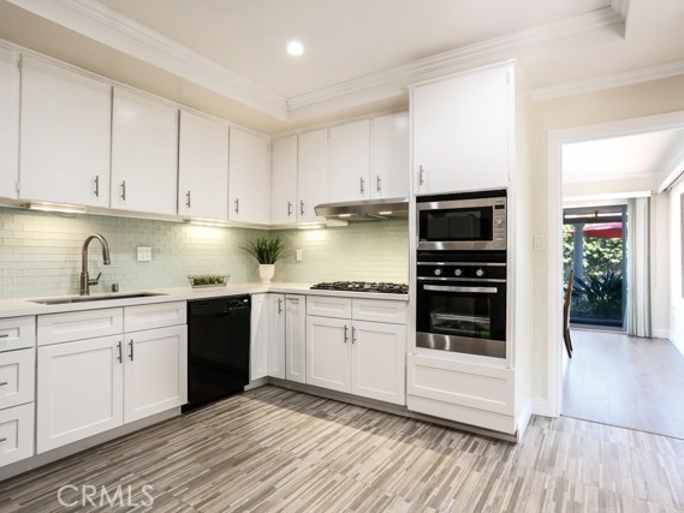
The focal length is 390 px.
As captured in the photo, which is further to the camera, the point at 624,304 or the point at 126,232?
the point at 624,304

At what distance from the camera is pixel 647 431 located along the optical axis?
2672 mm

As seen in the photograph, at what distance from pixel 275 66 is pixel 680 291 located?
589 centimetres

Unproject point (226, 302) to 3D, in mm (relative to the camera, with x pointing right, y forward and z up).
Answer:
(-951, 3281, -377)

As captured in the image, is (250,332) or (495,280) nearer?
(495,280)

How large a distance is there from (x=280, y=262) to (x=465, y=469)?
9.37 ft

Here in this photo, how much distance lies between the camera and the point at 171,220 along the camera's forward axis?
3.47m

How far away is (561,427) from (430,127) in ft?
7.70

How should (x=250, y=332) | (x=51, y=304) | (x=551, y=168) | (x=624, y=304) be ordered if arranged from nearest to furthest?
(x=51, y=304), (x=551, y=168), (x=250, y=332), (x=624, y=304)

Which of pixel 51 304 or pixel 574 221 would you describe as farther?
pixel 574 221

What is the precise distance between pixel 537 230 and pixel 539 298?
0.53 m

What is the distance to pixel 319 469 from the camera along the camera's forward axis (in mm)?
2250

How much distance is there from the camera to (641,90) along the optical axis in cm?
265

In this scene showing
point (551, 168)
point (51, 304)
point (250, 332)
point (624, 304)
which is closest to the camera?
point (51, 304)

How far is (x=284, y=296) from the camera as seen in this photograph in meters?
3.58

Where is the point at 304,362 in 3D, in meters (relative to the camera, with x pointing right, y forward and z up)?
(-0.32, 3.43, -0.92)

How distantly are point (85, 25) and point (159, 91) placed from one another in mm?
757

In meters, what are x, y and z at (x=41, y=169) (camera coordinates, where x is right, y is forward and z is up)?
(-1.83, 2.45, 0.53)

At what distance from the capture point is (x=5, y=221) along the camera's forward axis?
2.58 meters

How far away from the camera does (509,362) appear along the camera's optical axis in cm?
247

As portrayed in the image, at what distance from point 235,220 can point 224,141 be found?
721 millimetres

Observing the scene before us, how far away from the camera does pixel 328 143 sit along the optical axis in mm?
3631

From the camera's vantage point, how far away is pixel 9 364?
2.14m
